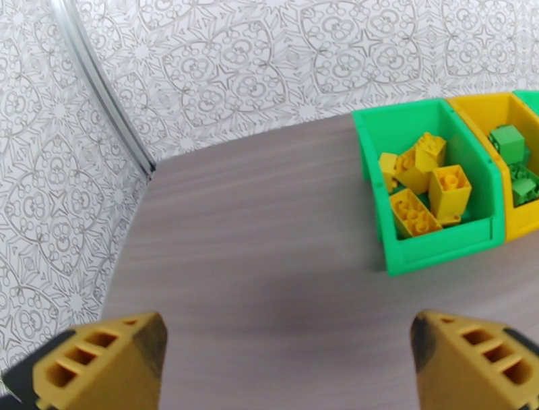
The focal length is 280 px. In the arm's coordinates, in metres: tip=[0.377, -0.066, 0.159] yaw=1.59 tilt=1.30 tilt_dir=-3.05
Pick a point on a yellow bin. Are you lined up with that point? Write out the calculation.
Yellow bin: at (485, 111)
Spot straight below the gripper: (329, 383)
Gap right in the image: about 0.251 m
Gap up in the image: about 0.241 m
Image right, in the arm's axes = (cos(yaw), sin(yaw)) = (cos(1.59), sin(1.59)) = (-0.019, 1.000)
Image up, in the arm's axes = (-sin(yaw), cos(yaw)) = (-1.000, -0.019)
Move = gap right * image right + gap up * image up = 0.251 * (-0.019, 1.000) + 0.241 * (-1.000, -0.019) = (-0.246, 0.246) m
New position = tip + move = (0.377, -0.066) + (-0.246, 0.246) = (0.131, 0.180) m
Length of the move = sqrt((-0.246)^2 + 0.246^2) = 0.348 m
Lined up (within 0.02 m)? 0.348 >= 0.02, so no
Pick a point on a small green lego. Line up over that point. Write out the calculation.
Small green lego: at (506, 138)
Spot straight below the gripper: (329, 383)
Gap right in the image: about 0.239 m
Gap up in the image: about 0.178 m
Image right, in the arm's axes = (cos(yaw), sin(yaw)) = (cos(1.59), sin(1.59)) = (-0.019, 1.000)
Image up, in the arm's axes = (-sin(yaw), cos(yaw)) = (-1.000, -0.019)
Move = gap right * image right + gap up * image up = 0.239 * (-0.019, 1.000) + 0.178 * (-1.000, -0.019) = (-0.183, 0.236) m
New position = tip + move = (0.377, -0.066) + (-0.183, 0.236) = (0.194, 0.170) m
Length of the move = sqrt((-0.183)^2 + 0.236^2) = 0.299 m
Lined up already (within 0.02 m)? 0.299 >= 0.02, so no
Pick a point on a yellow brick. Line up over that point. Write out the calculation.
Yellow brick: at (450, 189)
Spot straight below the gripper: (329, 383)
Gap right in the image: about 0.136 m
Gap up in the image: about 0.134 m
Image right, in the arm's axes = (cos(yaw), sin(yaw)) = (cos(1.59), sin(1.59)) = (-0.019, 1.000)
Image up, in the arm's axes = (-sin(yaw), cos(yaw)) = (-1.000, -0.019)
Move = gap right * image right + gap up * image up = 0.136 * (-0.019, 1.000) + 0.134 * (-1.000, -0.019) = (-0.137, 0.133) m
New position = tip + move = (0.377, -0.066) + (-0.137, 0.133) = (0.240, 0.067) m
Length of the move = sqrt((-0.137)^2 + 0.133^2) = 0.191 m
Lined up already (within 0.02 m)? 0.191 >= 0.02, so no
